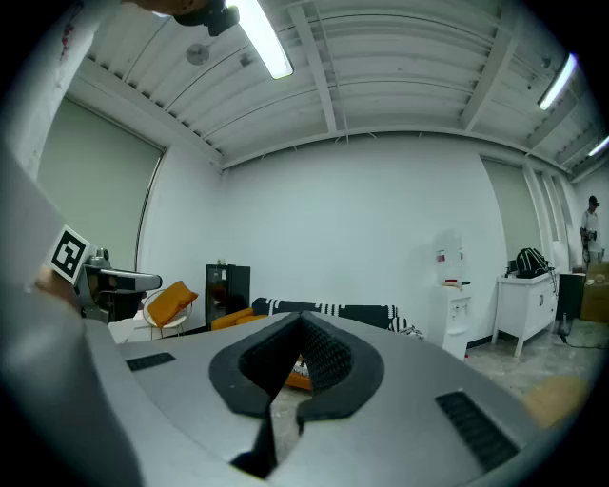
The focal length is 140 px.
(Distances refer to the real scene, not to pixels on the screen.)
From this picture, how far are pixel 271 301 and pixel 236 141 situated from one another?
2410 mm

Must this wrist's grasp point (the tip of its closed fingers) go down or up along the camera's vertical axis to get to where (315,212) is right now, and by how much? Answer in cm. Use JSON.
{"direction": "up", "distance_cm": 39.4}

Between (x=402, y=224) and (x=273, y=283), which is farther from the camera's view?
(x=273, y=283)

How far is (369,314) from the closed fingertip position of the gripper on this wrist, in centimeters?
147.0

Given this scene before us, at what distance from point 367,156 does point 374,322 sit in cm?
190.3

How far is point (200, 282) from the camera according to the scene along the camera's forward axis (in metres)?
1.849

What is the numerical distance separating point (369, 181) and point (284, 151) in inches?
53.69

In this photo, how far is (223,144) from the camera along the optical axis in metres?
1.910

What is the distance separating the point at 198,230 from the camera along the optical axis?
1.888m

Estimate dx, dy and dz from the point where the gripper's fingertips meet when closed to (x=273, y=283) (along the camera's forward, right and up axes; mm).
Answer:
(1598, -354, -470)

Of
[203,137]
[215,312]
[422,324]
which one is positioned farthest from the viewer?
[203,137]

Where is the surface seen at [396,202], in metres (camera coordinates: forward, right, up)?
(1.407, 1.030, 0.433)

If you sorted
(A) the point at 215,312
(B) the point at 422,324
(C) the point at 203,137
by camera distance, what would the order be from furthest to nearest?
(C) the point at 203,137 > (A) the point at 215,312 > (B) the point at 422,324

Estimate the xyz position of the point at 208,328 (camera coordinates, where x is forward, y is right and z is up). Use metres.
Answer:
(1.422, -1.153, -1.072)

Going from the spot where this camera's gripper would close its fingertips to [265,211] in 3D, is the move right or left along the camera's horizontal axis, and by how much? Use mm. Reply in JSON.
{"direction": "left", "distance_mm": 501}

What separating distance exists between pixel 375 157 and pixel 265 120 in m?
1.524

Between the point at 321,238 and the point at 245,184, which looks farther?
the point at 245,184

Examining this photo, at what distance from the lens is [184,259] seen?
1.641 metres

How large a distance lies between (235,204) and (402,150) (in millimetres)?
2515

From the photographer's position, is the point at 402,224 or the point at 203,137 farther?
the point at 203,137

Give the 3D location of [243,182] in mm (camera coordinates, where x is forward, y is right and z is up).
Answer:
(2175, -985, 971)

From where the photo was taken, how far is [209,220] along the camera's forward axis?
2.095 metres

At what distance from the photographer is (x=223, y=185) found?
7.461ft

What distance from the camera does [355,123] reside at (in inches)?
57.93

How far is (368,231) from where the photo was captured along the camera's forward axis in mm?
1461

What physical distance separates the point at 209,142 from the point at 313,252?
7.820 ft

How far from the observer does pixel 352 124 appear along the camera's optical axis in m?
1.481
